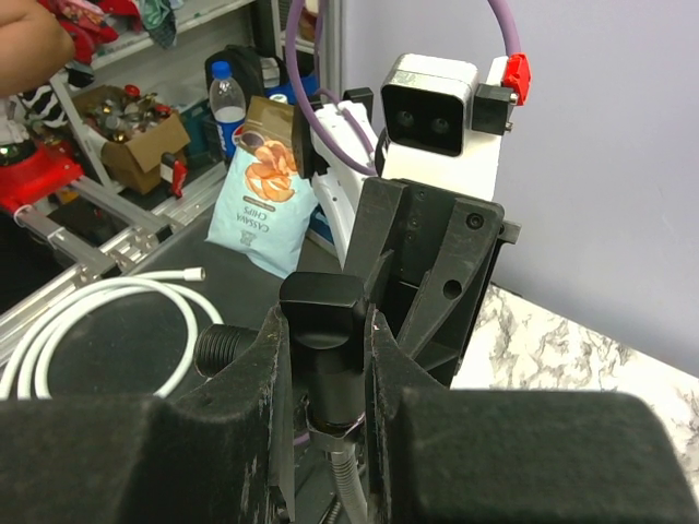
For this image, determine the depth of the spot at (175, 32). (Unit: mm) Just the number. 1955
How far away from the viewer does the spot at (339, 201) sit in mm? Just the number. 538
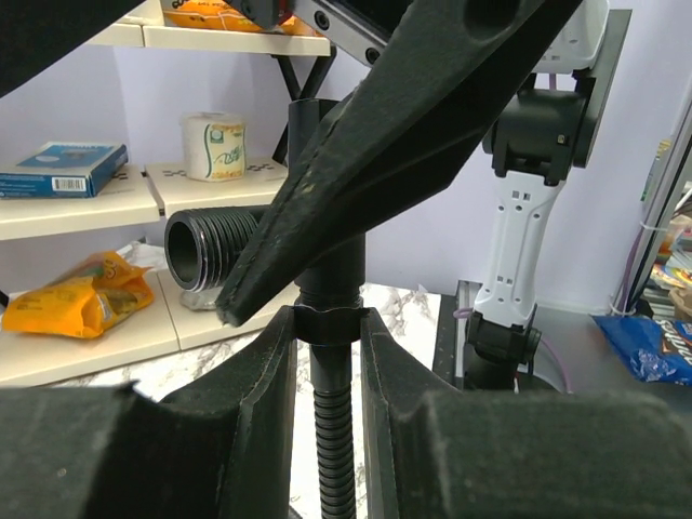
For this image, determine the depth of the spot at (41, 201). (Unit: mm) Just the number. 530
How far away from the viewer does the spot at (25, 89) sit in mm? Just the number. 712
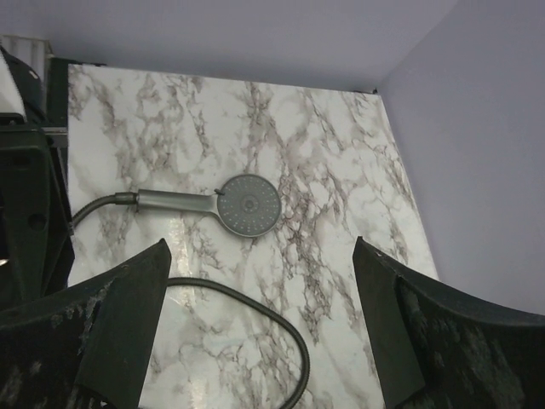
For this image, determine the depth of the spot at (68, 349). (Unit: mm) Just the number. 76
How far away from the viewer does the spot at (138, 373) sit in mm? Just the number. 114
